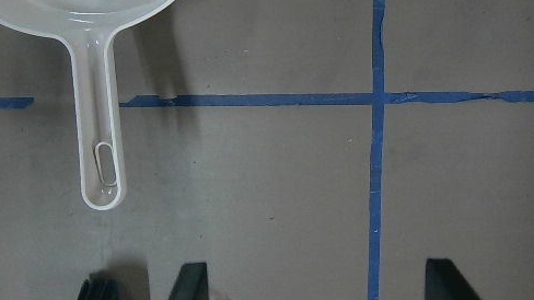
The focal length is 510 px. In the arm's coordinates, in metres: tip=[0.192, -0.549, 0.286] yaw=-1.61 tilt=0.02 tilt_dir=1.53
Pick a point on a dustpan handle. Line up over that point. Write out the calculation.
Dustpan handle: pixel (101, 149)
Where the gripper would land: (299, 129)
Offset right in the image ≈ -0.144 m
Offset up in the image ≈ 0.002 m
Image right, in the arm's axes = (cos(yaw), sin(yaw)) = (cos(-1.61), sin(-1.61)) = (-0.039, -0.999)
Image up, in the arm's axes = (-sin(yaw), cos(yaw)) = (0.999, -0.039)
Move = offset right × image right + offset up × image up = -0.144 × (-0.039, -0.999) + 0.002 × (0.999, -0.039) = (0.008, 0.144) m
Goal = tip + move = (0.192, -0.549) + (0.008, 0.144) = (0.200, -0.405) m
Distance to move = √(0.008² + 0.144²) = 0.144 m
Lined up to begin with (within 0.02 m)? 0.144 ≥ 0.02, so no
